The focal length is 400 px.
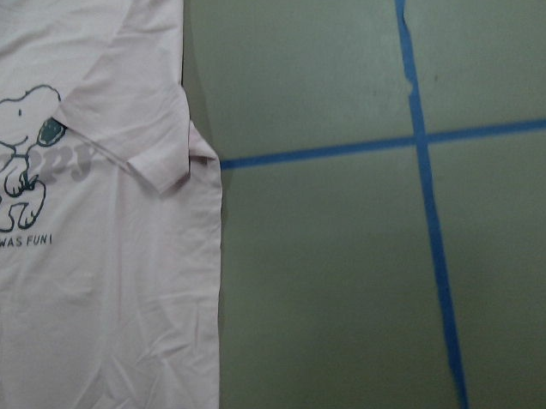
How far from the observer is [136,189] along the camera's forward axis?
39.9cm

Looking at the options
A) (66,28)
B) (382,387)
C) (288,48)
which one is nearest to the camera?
(382,387)

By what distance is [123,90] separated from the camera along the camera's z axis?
42.9 centimetres

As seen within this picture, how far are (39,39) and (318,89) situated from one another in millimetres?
347

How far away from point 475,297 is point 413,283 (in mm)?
47

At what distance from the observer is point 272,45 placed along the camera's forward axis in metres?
0.401

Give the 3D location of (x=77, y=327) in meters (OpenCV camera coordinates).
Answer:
(-0.187, 0.118, 0.381)

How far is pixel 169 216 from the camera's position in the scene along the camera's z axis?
0.385m

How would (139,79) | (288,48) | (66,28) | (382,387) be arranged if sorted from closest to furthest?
1. (382,387)
2. (288,48)
3. (139,79)
4. (66,28)

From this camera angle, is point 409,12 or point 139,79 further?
point 139,79

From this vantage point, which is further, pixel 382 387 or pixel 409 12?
pixel 409 12

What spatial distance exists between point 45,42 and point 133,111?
0.161 metres

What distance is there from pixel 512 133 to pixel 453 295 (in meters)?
0.145

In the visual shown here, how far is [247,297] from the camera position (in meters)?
0.353

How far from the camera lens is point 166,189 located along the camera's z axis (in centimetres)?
39.3

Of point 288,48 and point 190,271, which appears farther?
point 288,48

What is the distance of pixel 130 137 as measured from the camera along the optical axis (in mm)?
414

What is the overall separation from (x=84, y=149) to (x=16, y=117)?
0.340 feet

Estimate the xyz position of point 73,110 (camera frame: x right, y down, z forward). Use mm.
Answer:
(-220, -104, 438)

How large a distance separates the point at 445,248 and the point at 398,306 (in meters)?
0.062

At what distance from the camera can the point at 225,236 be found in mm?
369

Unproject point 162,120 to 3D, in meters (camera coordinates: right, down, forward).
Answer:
(-0.114, -0.087, 0.410)

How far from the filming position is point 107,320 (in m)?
0.376
